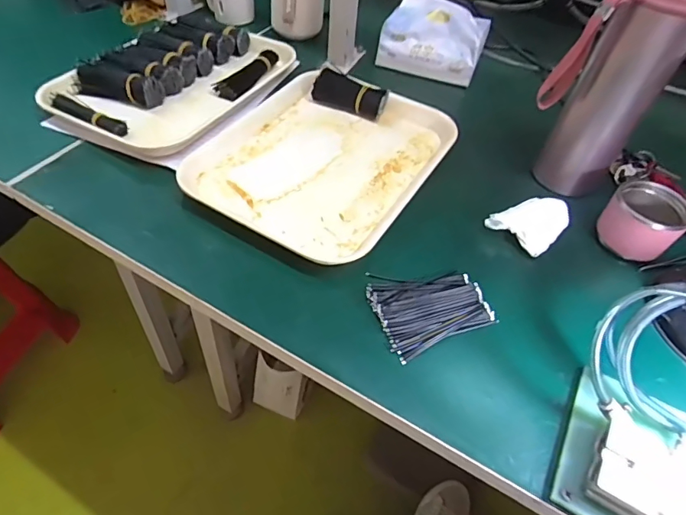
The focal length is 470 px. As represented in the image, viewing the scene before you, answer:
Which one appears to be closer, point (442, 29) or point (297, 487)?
point (442, 29)

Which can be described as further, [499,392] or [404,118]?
[404,118]

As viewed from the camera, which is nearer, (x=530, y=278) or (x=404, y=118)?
(x=530, y=278)

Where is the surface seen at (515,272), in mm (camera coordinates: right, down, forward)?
(169, 15, 474)

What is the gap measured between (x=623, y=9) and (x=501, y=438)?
1.237 ft

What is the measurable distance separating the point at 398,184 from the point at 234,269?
0.214 metres

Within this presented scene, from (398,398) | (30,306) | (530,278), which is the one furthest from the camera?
(30,306)

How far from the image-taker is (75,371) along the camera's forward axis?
1.105m

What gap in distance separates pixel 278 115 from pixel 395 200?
0.206 meters

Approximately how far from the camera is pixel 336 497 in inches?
39.60

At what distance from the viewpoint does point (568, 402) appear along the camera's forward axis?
1.260 feet

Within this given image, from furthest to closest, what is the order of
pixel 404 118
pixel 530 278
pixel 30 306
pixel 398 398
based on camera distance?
1. pixel 30 306
2. pixel 404 118
3. pixel 530 278
4. pixel 398 398

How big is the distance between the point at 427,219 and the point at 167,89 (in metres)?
0.372

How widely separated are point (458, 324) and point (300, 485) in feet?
2.559

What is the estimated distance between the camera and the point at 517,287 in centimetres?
46.5

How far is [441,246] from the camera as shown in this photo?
0.475 meters

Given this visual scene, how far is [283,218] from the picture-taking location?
18.97 inches

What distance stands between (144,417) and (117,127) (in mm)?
825

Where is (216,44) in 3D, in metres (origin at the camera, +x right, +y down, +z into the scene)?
(-0.178, -0.299, 0.648)

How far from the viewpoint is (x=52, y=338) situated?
1.113 meters

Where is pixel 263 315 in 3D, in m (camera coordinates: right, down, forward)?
(-0.072, 0.052, 0.415)

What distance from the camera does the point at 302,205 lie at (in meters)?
0.498

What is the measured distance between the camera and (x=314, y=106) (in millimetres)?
618
